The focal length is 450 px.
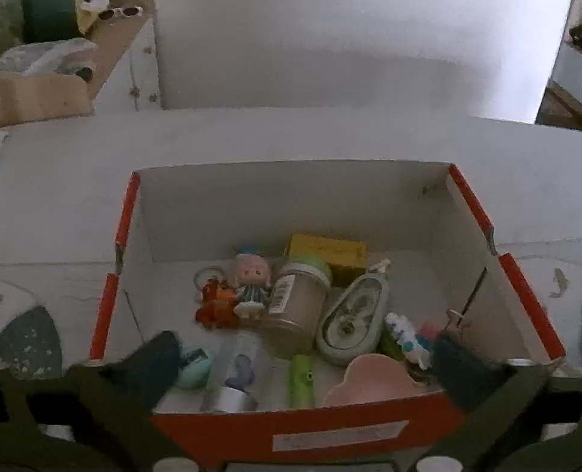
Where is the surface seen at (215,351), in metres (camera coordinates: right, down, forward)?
(-0.060, 0.092, 0.347)

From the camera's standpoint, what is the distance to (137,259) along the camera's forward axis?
0.34 meters

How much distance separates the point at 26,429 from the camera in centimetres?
6.4

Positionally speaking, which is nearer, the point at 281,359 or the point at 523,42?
the point at 281,359

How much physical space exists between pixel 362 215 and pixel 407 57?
1.03 meters

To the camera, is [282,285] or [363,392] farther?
[282,285]

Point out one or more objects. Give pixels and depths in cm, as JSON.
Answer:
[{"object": "doll", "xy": [253, 283], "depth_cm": 37.7}, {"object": "side cabinet", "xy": [121, 64], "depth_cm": 79.6}, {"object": "pink heart dish", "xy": [370, 379], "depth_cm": 32.2}, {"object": "orange-edged cardboard box", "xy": [475, 214], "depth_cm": 33.5}, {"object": "oval case", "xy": [355, 319], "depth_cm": 35.3}, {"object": "yellow box", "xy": [328, 250], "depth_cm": 39.6}]

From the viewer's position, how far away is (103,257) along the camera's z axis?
42.4 centimetres

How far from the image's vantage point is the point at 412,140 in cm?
60.8

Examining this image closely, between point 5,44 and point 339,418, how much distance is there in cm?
88.8

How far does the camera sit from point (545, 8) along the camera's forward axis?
44.62 inches

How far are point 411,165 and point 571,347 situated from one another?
0.767 ft

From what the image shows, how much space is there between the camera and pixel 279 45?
3.916 feet

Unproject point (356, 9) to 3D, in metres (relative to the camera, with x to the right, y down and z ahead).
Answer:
(0.178, -0.636, 1.139)

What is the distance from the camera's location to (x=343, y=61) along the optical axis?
4.082 ft

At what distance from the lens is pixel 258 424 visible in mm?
219

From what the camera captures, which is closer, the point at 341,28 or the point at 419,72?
the point at 341,28

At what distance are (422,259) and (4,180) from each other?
20.76 inches
